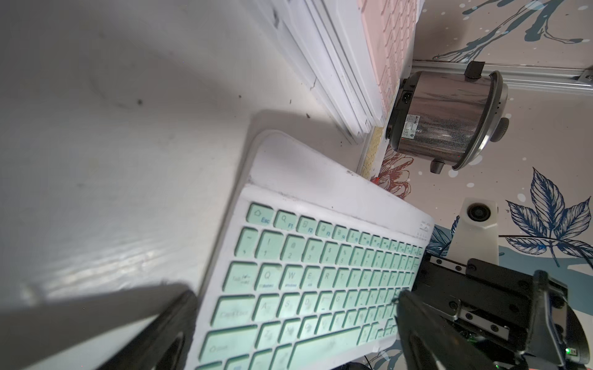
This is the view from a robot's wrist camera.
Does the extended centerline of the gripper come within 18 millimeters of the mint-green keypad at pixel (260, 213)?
No
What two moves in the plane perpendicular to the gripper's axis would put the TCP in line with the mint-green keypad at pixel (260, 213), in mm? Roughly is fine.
Shift 17 millimeters to the left and 28 millimeters up.
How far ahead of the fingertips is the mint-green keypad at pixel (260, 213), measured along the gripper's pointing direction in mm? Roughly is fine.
Close to 23 millimeters.
